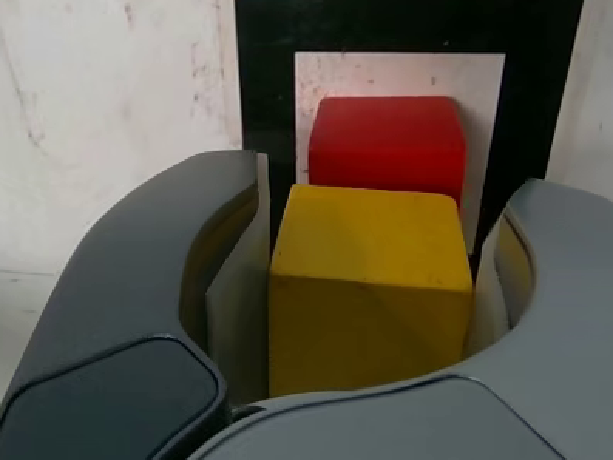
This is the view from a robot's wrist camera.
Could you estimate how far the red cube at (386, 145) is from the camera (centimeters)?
15.6 centimeters.
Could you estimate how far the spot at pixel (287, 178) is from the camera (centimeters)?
20.7 centimeters.
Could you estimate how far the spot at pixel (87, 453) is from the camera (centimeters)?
6.2 centimeters.
